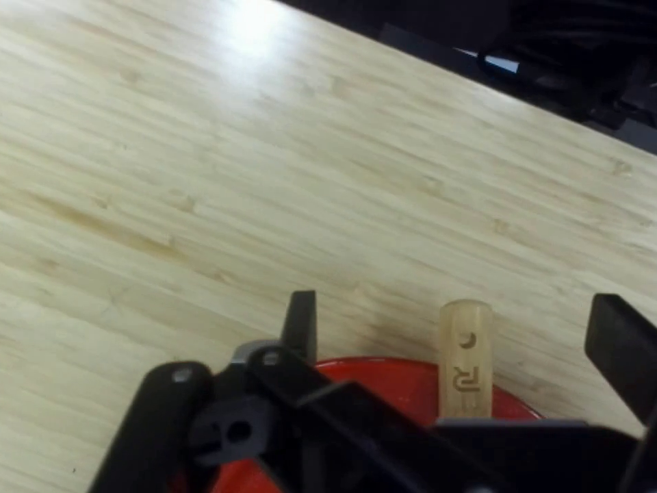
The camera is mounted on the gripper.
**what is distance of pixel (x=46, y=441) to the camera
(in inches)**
11.0 in

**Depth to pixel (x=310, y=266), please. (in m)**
0.253 m

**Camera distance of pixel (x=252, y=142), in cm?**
24.6 cm

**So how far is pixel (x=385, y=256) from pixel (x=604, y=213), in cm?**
10.9 cm

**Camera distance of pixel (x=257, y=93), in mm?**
242 mm

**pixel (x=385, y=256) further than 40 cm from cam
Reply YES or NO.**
NO

